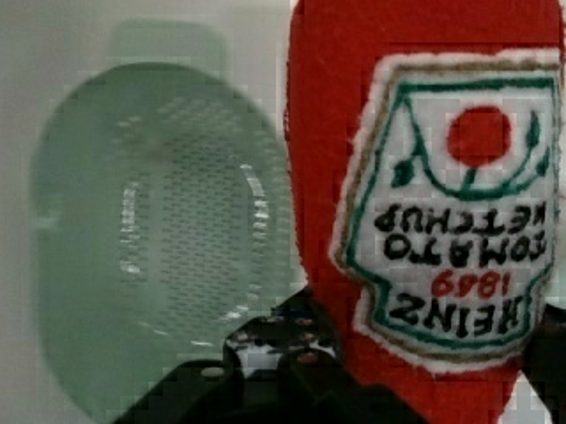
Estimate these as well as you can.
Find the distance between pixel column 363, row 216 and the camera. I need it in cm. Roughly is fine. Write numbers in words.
thirteen centimetres
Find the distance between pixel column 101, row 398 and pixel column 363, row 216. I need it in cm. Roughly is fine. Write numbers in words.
twenty-nine centimetres
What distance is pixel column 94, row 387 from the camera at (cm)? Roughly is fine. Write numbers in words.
thirty-six centimetres
